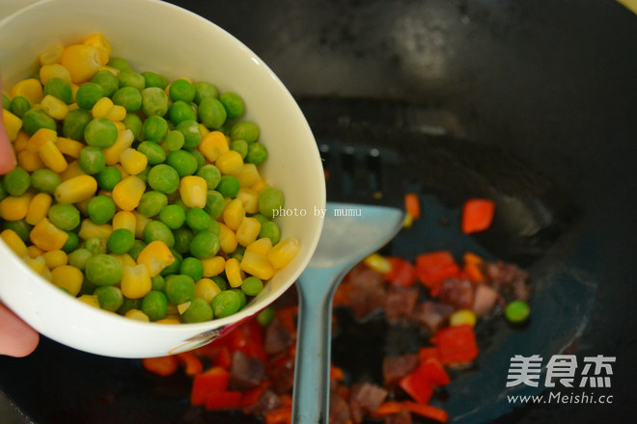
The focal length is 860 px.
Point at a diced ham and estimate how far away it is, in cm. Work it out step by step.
Pixel: (431, 315)
Opposite edges: (411, 318), (453, 311)
Apparent span = sqrt((453 - 411)**2 + (318 - 311)**2) = 43 px
Actual span ~ 1.4 cm
Depth = focal length * actual span / apparent span = 860 * 1.4 / 43 = 28.0 cm
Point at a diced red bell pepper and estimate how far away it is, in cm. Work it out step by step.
Pixel: (456, 344)
Opposite edges: (435, 343), (477, 344)
Apparent span = sqrt((477 - 435)**2 + (344 - 343)**2) = 42 px
Actual span ~ 1.4 cm
Depth = focal length * actual span / apparent span = 860 * 1.4 / 42 = 28.7 cm
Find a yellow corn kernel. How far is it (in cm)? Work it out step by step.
Pixel: (75, 189)
Opposite edges: (55, 196), (96, 182)
Apparent span = sqrt((96 - 55)**2 + (196 - 182)**2) = 43 px
Actual span ~ 1.1 cm
Depth = focal length * actual span / apparent span = 860 * 1.1 / 43 = 22.0 cm
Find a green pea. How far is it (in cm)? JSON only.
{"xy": [103, 270], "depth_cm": 21.4}
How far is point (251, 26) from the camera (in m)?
0.315
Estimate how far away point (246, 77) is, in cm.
24.7
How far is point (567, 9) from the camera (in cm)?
31.5
